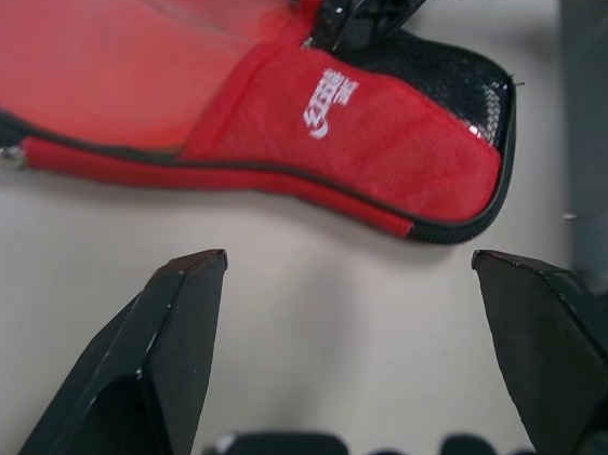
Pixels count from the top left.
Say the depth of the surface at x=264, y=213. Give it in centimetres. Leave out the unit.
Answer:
17.2
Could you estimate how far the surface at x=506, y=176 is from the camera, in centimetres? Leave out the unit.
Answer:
18.7
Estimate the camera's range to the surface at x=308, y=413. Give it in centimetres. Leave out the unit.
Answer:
13.6
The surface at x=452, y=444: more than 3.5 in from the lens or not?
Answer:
No.
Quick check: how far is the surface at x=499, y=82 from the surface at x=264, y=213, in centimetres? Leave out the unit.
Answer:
13.5
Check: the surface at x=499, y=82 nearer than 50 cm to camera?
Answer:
Yes.
